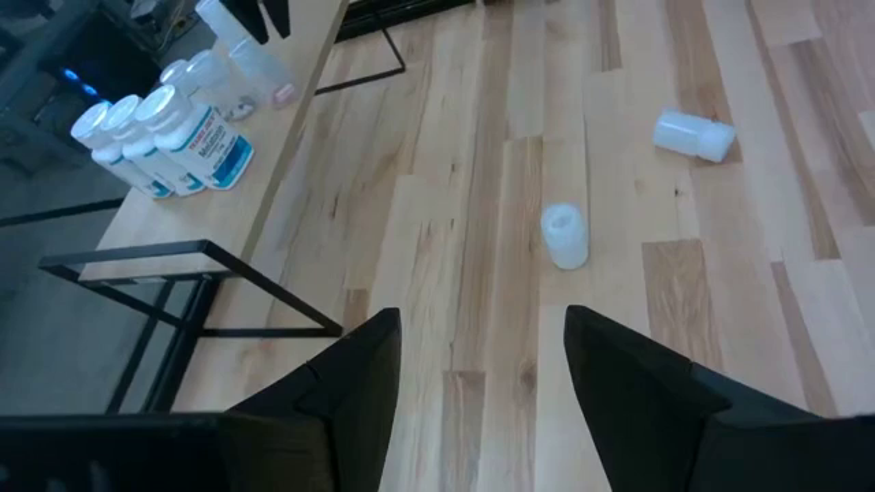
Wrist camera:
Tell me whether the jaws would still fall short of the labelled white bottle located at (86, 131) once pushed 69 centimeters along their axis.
no
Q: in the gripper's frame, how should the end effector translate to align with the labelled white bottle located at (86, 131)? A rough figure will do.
left by 31 centimeters / up by 2 centimeters
